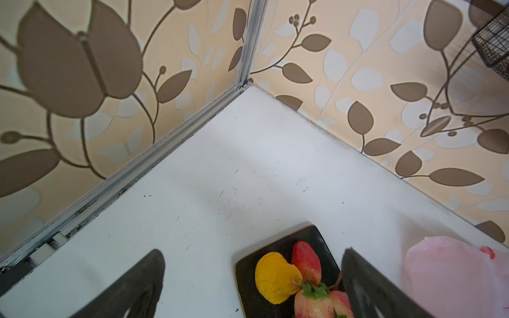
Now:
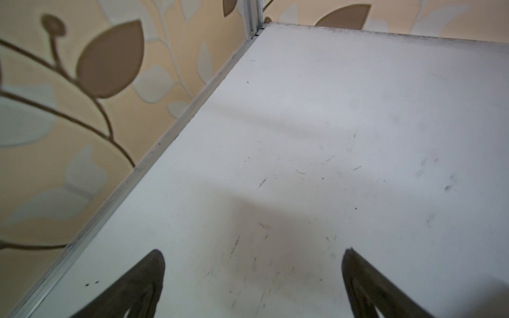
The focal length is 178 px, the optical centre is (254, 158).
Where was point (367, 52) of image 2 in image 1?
[295, 125]
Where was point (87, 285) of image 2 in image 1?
[144, 196]
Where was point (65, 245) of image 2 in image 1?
[105, 178]
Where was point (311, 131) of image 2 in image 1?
[261, 154]
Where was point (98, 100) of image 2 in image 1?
[159, 103]
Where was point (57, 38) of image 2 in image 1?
[161, 74]
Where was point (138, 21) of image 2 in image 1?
[191, 70]
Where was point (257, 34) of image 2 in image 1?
[243, 87]
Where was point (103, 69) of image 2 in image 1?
[168, 89]
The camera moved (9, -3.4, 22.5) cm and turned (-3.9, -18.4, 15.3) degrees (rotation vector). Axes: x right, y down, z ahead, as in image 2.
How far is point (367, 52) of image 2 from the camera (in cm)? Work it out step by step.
In image 1: (295, 125)
Lens distortion: small, but non-square pixels can throw off triangulation
Estimated depth ≈ 30.1 cm
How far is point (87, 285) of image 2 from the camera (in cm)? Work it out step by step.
In image 1: (144, 196)
Lens distortion: small, but non-square pixels can throw off triangulation
Estimated depth ≈ 17.2 cm
